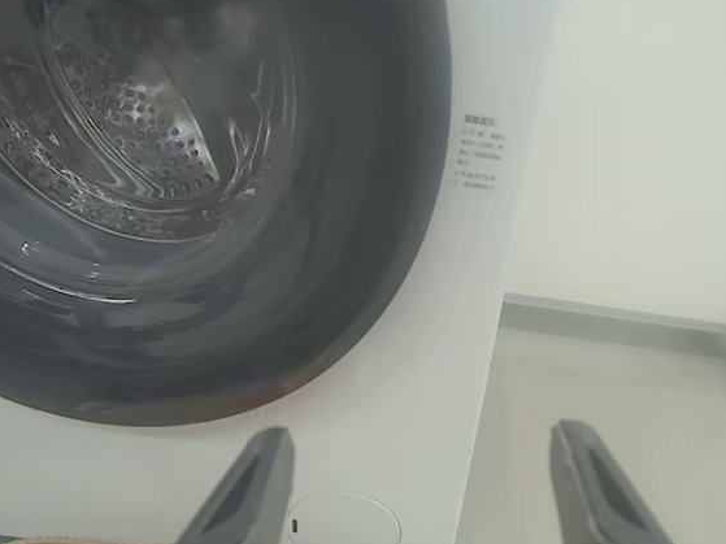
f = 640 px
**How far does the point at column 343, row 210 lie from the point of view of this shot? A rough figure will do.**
43cm

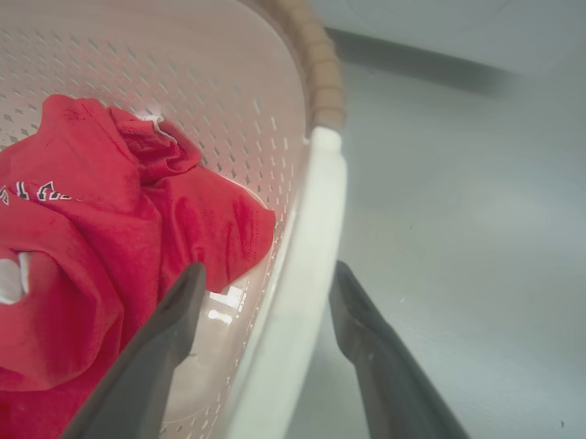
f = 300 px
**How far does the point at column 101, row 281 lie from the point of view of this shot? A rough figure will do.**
14cm

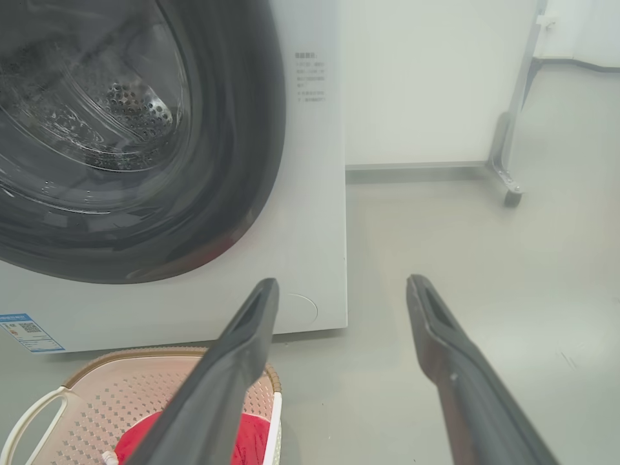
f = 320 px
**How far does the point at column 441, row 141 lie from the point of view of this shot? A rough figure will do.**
107cm

